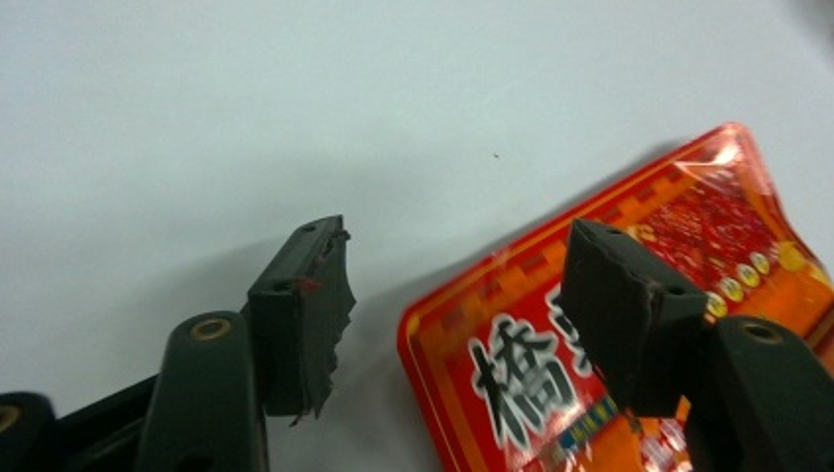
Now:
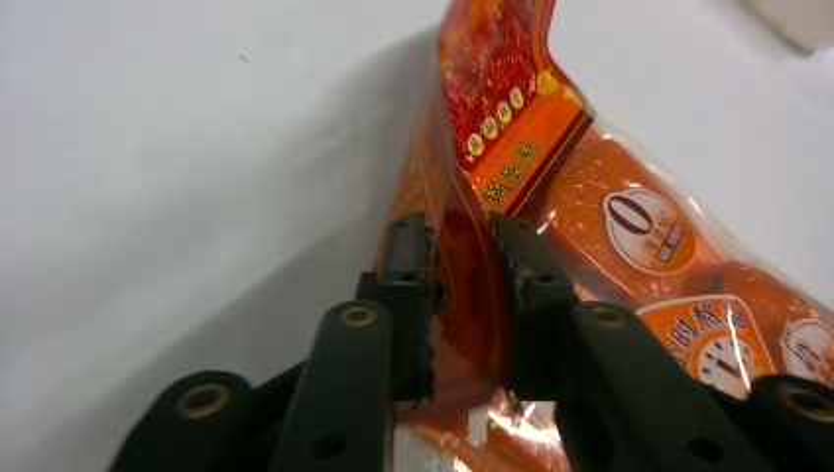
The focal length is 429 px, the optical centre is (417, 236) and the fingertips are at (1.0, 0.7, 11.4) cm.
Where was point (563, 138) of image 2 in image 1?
[814, 326]
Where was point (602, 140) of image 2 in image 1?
out of view
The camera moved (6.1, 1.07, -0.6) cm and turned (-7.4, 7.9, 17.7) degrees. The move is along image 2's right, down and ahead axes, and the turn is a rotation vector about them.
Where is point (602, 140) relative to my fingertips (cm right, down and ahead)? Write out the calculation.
Same point in image 1: out of view, so can't triangulate
Estimated depth: about 17.6 cm
Right of the camera = (x - centre x) * depth / focal length = (602 - 417) * 17.6 / 429 = 7.6 cm
Down from the camera = (y - centre y) * depth / focal length = (140 - 236) * 17.6 / 429 = -3.9 cm
Offset = (right, down, depth) - fingertips = (7.6, -3.9, 17.6) - (1.0, 0.7, 11.4) = (6.6, -4.6, 6.2) cm
Between the fingers? no
